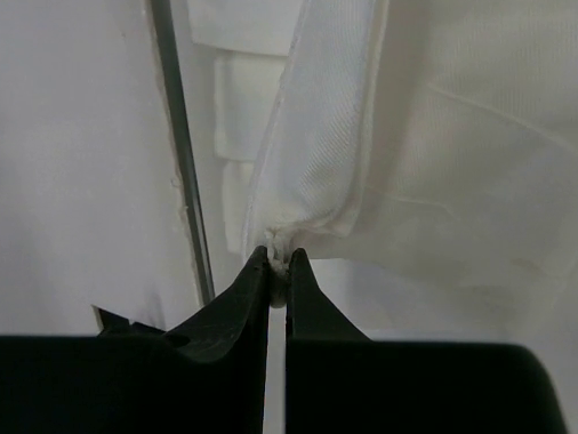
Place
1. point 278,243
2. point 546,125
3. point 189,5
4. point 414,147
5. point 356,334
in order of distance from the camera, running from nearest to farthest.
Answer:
point 356,334 → point 278,243 → point 546,125 → point 414,147 → point 189,5

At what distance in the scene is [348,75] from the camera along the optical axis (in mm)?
157

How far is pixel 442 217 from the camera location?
21.1 centimetres

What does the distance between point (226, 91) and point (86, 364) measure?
0.776 ft

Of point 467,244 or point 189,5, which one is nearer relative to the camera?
point 467,244

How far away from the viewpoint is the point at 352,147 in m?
0.154

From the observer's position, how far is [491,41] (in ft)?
0.564

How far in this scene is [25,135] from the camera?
357 mm

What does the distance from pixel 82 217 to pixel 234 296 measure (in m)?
0.301

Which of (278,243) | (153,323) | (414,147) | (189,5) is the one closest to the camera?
(278,243)

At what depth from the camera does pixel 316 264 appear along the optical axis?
0.266 m

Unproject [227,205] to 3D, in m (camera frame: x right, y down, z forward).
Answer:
(-0.039, -0.008, 0.286)

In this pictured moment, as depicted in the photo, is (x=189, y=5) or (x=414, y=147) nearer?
(x=414, y=147)

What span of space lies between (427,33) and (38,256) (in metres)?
0.391

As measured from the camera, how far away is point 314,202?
0.154m

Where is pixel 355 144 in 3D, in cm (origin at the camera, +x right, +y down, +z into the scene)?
(2.3, -2.5, 15.4)

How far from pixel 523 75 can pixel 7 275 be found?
19.42 inches

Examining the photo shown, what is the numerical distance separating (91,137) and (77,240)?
10.2 cm

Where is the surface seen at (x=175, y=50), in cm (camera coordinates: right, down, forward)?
(-6.7, -9.8, 26.0)

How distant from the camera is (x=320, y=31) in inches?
6.45

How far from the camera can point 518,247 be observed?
0.202m

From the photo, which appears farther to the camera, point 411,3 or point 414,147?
point 414,147

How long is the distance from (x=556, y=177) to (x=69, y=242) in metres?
0.362
